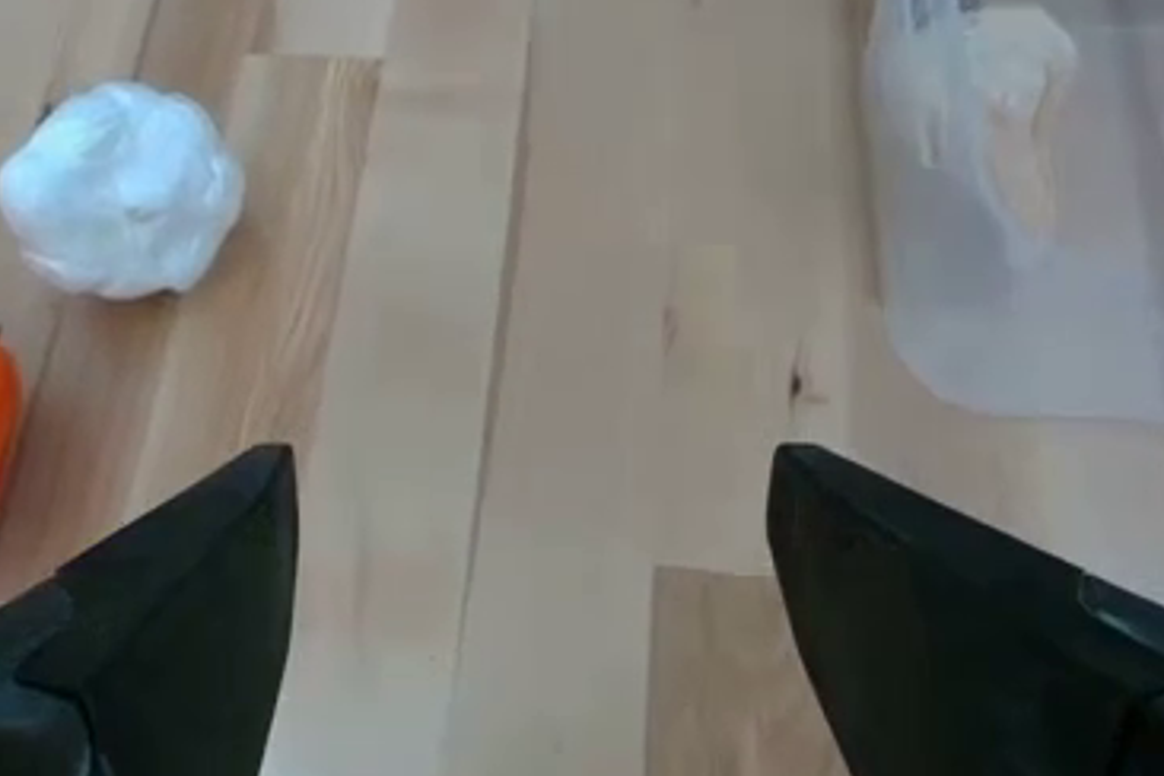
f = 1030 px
Prompt: Which way should the garlic slide to reach the farther side edge of the photo, left or right?
Response: Right.

Prompt: Which direction, left or right, would a camera pan that heads toward the garlic?
Response: Left.

